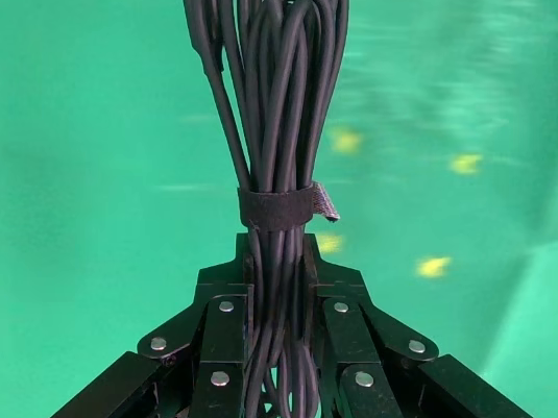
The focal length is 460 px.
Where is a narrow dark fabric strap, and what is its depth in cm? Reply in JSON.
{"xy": [283, 206], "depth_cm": 13.1}
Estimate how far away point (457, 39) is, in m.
0.224
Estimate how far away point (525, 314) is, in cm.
26.7
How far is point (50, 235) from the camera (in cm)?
30.9
